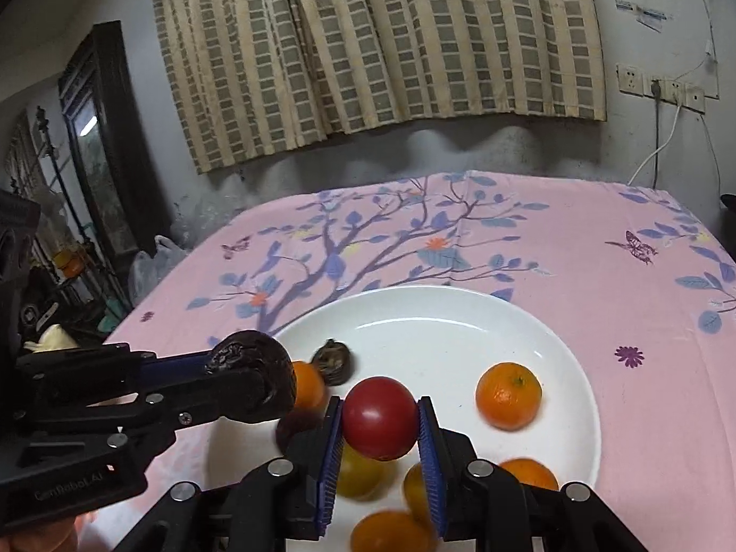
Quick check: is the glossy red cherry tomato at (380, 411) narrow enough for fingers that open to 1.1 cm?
No.
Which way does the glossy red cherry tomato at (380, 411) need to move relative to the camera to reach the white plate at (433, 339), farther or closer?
Farther.
